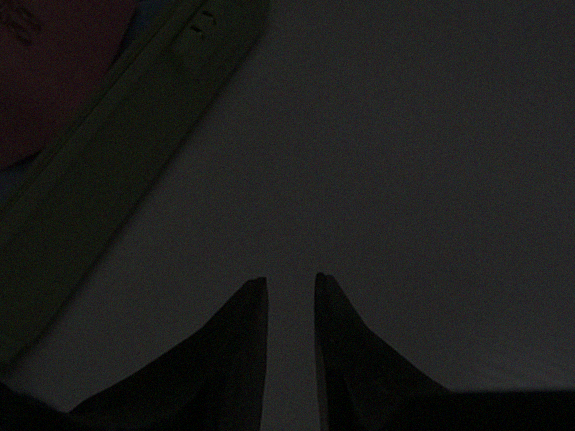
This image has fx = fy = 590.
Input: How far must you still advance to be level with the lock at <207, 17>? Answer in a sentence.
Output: The remaining forward travel before the fingers are even with the lock at <207, 17> is 325 mm.
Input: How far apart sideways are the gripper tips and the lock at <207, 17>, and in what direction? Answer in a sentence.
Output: For the fingers to line up with the lock at <207, 17>, the hand should shift 73 mm to the left.
